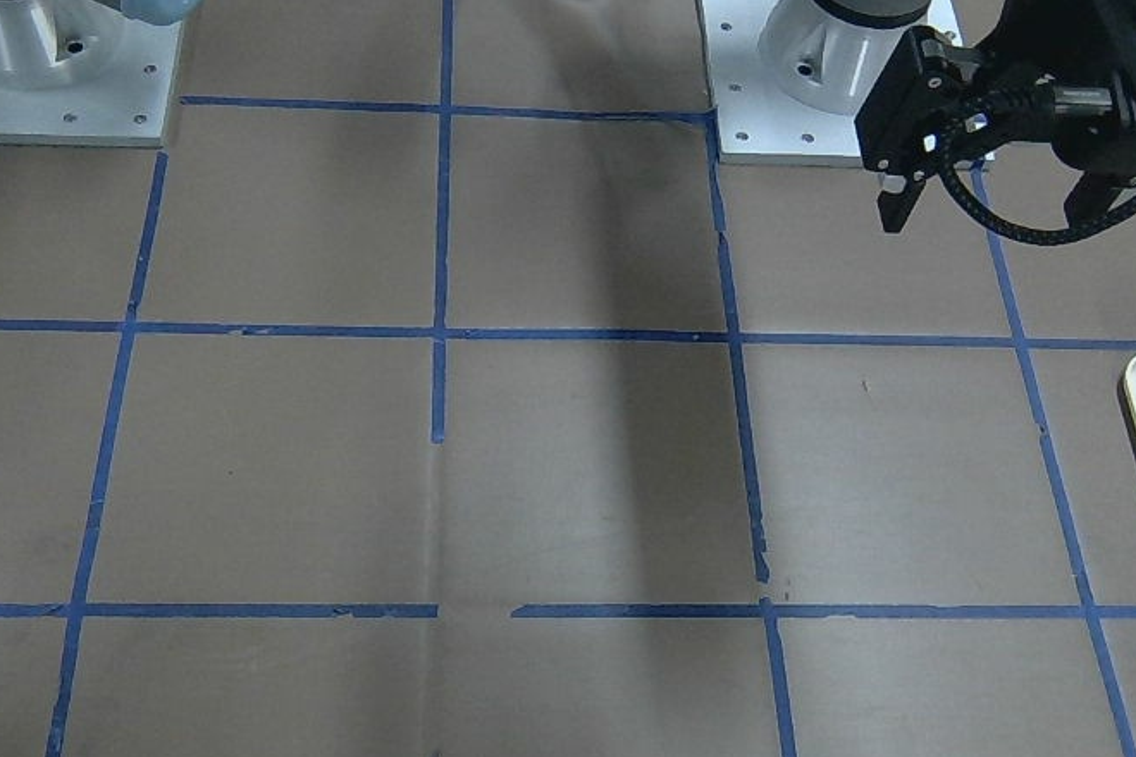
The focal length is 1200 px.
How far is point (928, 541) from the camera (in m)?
0.899
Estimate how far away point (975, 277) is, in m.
1.032
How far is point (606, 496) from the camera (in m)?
0.904
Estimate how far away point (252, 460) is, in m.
0.908
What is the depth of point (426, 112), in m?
1.090
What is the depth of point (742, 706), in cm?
82.8
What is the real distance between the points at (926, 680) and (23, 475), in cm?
67.4
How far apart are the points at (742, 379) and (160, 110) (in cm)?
56.4
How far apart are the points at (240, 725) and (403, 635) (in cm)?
12.4
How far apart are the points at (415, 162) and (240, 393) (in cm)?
26.9
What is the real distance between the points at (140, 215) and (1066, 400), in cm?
78.1
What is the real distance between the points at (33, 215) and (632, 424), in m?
0.535
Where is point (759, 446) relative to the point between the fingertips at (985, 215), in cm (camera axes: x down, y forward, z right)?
11.4, 36.6, -3.7
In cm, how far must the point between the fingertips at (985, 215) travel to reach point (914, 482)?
38.8
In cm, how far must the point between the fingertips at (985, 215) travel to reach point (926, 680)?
39.6
